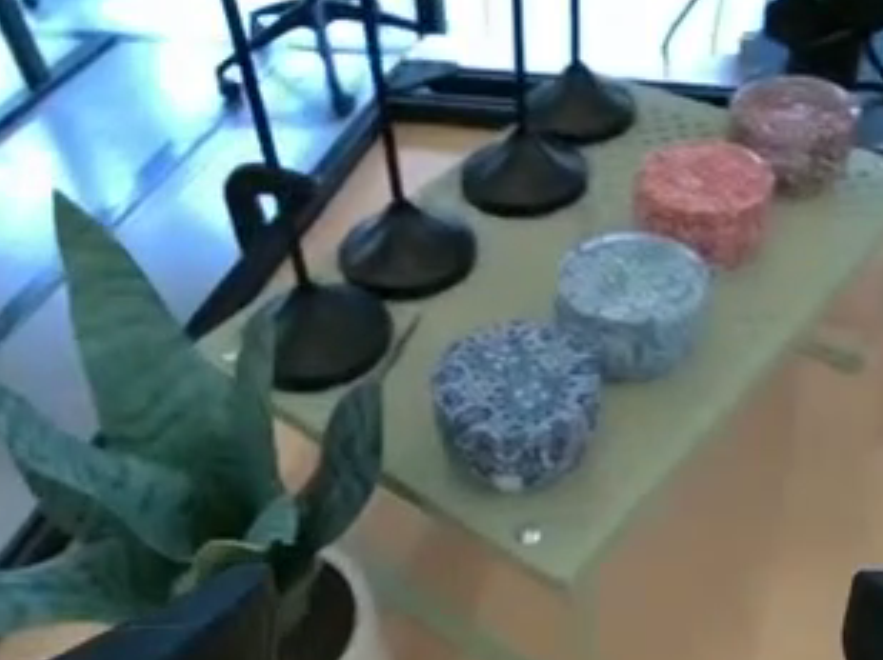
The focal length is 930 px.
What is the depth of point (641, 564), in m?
0.492
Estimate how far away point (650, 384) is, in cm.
38.4
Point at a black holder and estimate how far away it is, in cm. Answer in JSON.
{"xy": [410, 250], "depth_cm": 44.2}
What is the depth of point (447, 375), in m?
0.344
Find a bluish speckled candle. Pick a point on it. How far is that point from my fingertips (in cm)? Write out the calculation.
Where the fingertips would meet: pixel (557, 608), depth: about 11.0 cm
Bluish speckled candle: pixel (630, 307), depth: about 36.1 cm
Forward = object depth - fingertip depth = 36.1 - 11.0 = 25.1 cm
Right of the fingertips: about 5.2 cm
Down from the fingertips: about -7.3 cm
Straight-line distance = sqrt(forward^2 + right^2 + down^2) = sqrt(25.1^2 + 5.2^2 + (-7.3)^2) = 26.7 cm
